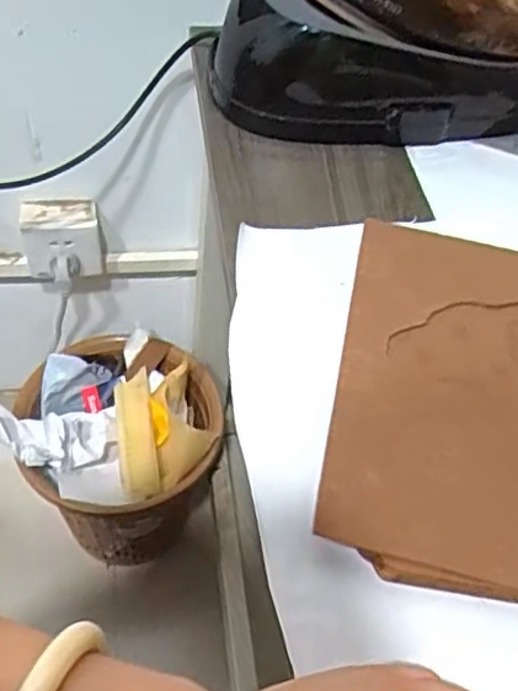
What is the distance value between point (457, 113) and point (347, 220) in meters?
0.153

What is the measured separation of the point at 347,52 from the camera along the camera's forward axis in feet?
1.877

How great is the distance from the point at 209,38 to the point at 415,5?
0.181 metres

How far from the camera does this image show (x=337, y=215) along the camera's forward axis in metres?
0.542

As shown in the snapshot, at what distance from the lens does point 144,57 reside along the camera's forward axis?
0.732m

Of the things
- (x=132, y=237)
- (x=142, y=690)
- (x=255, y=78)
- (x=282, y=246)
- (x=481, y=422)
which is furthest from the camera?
(x=132, y=237)

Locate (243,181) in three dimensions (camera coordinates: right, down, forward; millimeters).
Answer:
(-12, -125, 548)

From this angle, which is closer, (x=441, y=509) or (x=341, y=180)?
(x=441, y=509)

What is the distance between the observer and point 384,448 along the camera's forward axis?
41.5cm

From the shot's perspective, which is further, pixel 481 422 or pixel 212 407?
pixel 212 407

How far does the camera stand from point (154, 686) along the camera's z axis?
1.035 feet

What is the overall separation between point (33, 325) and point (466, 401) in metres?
0.721

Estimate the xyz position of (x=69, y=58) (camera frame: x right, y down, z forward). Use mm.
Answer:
(-191, -289, 713)

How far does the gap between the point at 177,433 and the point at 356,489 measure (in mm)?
534

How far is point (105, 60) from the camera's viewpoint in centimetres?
73.3

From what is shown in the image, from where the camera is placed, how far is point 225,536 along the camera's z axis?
3.077ft

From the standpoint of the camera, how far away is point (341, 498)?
39.1 cm

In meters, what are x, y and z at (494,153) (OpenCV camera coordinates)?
(0.197, -0.161, 0.610)

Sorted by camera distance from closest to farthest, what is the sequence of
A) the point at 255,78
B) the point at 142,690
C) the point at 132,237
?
the point at 142,690 < the point at 255,78 < the point at 132,237

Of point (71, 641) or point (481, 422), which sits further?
point (481, 422)

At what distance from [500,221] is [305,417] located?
0.821 feet

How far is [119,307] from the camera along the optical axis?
1.004 meters

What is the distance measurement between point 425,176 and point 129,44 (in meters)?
0.339
